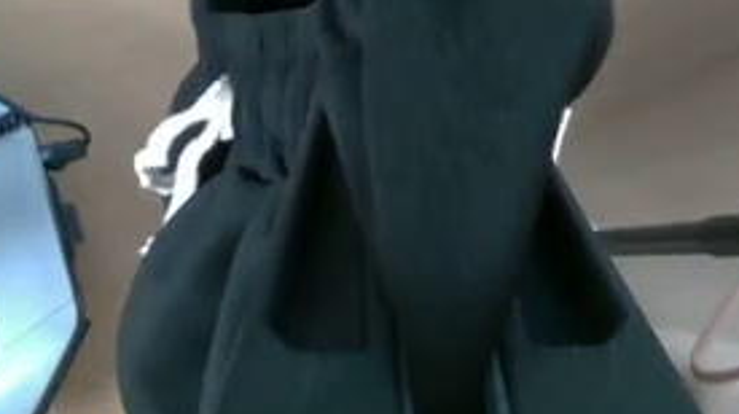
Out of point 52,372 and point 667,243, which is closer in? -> point 667,243
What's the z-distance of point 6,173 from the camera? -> about 93.8 centimeters
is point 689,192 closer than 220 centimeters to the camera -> yes
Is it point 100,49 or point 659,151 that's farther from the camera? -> point 100,49
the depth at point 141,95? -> about 121.0 centimeters
